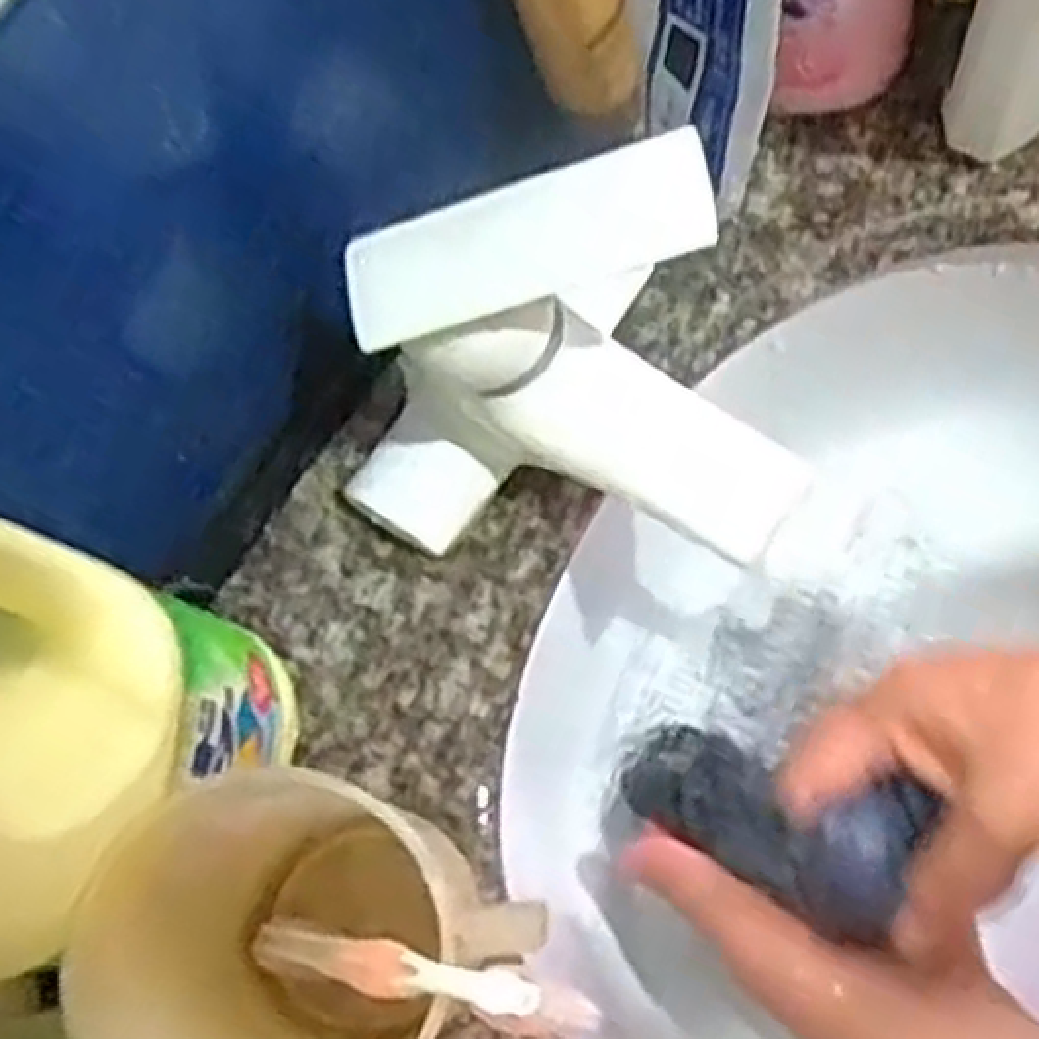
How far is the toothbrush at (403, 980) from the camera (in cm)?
31.7
